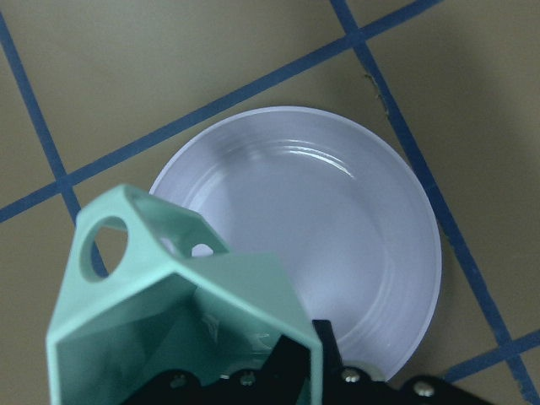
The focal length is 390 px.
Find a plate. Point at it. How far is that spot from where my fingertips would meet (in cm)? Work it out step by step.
Where the fingertips would meet: at (302, 344), depth ≈ 16.0 cm
Plate: at (297, 183), depth ≈ 27.3 cm
Forward = object depth − fingertip depth = 27.3 − 16.0 = 11.3 cm
Right of the fingertips ≈ 0.5 cm
Down from the fingertips ≈ -7.2 cm
Distance = √(forward² + right² + down²) = √(11.3² + 0.5² + (-7.2)²) = 13.4 cm
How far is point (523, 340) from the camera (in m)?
0.262
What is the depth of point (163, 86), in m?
0.290
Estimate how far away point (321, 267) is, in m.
0.270
